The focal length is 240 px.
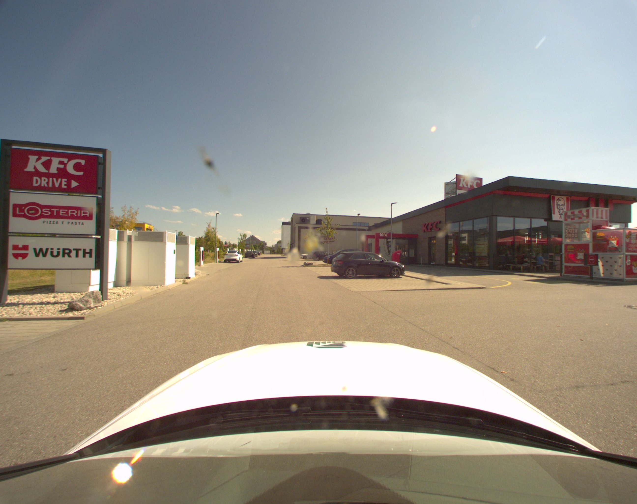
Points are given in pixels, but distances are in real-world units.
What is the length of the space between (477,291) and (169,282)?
1247cm

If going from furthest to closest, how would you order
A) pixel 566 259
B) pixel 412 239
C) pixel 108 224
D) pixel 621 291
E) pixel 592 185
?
pixel 412 239
pixel 592 185
pixel 566 259
pixel 621 291
pixel 108 224

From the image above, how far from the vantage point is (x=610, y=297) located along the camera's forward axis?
795cm

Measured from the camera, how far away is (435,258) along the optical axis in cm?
2429

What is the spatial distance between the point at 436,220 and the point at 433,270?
7.70 meters

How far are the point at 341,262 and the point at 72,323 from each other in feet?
32.1

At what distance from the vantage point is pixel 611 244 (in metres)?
11.9

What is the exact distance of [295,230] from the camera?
52091 mm

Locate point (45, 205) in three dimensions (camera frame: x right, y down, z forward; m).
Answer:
(-7.63, -1.21, 6.54)

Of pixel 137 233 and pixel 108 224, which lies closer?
pixel 108 224

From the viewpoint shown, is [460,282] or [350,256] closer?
[460,282]

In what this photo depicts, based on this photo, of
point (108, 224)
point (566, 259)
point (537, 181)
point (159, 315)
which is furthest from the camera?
point (537, 181)

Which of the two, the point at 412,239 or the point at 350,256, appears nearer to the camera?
the point at 350,256

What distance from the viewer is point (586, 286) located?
10400mm

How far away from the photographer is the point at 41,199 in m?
6.50

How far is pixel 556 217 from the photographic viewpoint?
18.8 m

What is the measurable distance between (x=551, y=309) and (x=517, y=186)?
577 inches

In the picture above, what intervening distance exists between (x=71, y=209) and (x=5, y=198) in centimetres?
146

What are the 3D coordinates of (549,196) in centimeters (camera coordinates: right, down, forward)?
(1794, -425, 1888)

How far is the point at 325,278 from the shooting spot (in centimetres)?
1268

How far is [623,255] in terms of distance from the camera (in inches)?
447

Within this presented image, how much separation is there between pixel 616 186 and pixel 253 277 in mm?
27811

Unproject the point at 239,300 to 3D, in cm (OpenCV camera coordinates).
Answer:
(-260, 153, 745)
